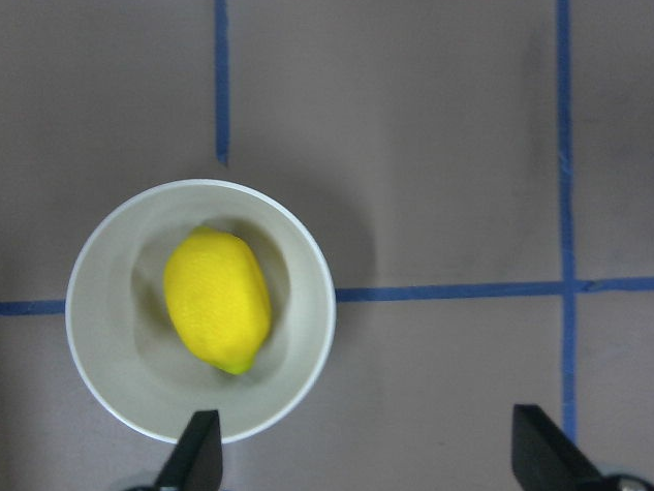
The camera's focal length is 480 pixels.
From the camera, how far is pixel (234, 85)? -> I'd estimate 339 mm.
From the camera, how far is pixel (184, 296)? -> I'd estimate 289 mm.
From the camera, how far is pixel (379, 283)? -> I'd estimate 342 mm.
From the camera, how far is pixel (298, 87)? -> I'd estimate 340 mm.
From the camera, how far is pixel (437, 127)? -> I'd estimate 341 mm.
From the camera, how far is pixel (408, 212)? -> I'd estimate 342 mm.
